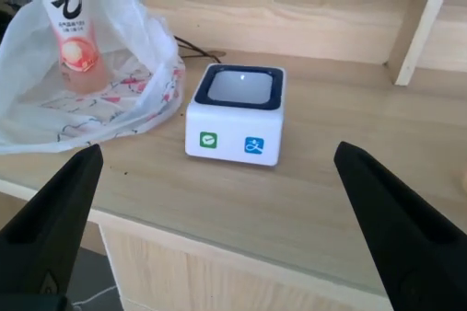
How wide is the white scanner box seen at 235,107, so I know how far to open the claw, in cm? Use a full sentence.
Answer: The real-world width of the white scanner box seen at 235,107 is close to 9.4 centimeters.
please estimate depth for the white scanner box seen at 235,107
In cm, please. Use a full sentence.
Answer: The distance between the lens and the white scanner box seen at 235,107 is 30.1 centimeters.
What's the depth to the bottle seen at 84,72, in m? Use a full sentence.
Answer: In camera coordinates, the bottle seen at 84,72 has a depth of 0.463 meters.
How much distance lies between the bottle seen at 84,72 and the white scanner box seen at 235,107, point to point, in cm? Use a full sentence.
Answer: The direct distance between the bottle seen at 84,72 and the white scanner box seen at 235,107 works out to 28.1 centimeters.
